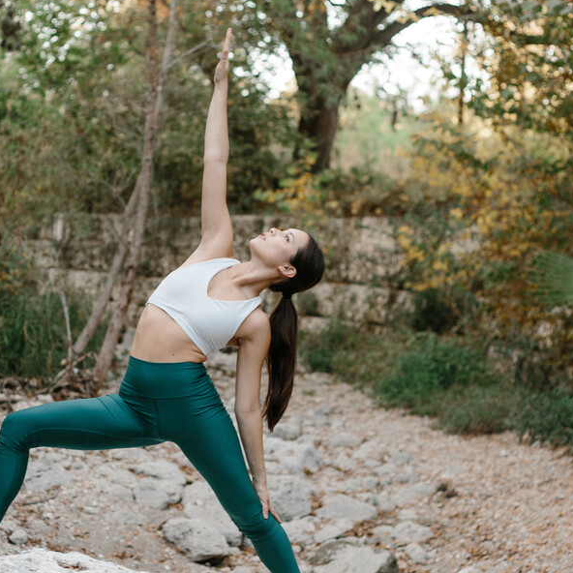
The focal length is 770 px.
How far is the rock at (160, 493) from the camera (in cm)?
498.8
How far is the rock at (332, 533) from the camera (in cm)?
462.9
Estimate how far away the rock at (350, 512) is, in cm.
495.7
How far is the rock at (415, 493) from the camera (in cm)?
517.6
